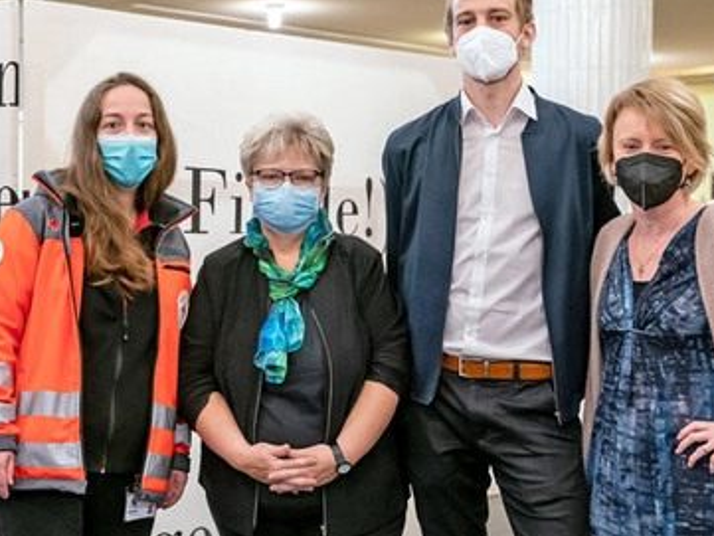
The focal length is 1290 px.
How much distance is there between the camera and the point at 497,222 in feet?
8.22

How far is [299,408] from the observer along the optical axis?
2405 mm

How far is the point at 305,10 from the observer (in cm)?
1129

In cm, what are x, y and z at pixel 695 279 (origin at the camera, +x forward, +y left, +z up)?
(228, -59, -2)

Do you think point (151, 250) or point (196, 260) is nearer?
point (151, 250)

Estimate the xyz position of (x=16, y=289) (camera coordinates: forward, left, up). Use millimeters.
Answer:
(2418, 643, -41)

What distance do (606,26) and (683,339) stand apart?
12.9 ft

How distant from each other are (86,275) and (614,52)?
3994 millimetres

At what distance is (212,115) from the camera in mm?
3920

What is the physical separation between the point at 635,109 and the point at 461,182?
1.26 feet

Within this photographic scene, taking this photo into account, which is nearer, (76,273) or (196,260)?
(76,273)

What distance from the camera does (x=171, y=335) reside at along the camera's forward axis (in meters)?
2.52

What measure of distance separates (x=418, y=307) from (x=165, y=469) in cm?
59

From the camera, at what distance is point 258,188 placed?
2.47 metres

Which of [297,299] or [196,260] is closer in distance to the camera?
[297,299]

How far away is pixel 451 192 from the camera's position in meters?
2.53

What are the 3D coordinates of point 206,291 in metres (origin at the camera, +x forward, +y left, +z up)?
(2.50, 0.29, -0.05)

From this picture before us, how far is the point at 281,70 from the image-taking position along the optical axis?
13.4 feet

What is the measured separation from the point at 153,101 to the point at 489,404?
2.98ft

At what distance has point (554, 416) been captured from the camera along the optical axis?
8.17ft

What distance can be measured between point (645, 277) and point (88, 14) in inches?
74.9
